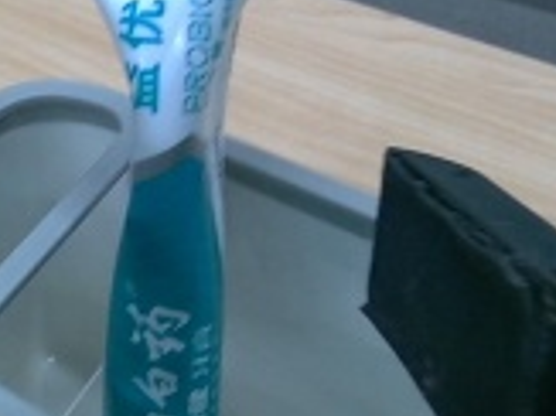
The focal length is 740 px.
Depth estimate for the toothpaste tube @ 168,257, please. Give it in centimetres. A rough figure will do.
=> 11 centimetres.
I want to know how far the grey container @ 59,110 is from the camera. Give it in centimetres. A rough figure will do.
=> 17 centimetres.
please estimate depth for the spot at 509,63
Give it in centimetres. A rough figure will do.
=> 38 centimetres.
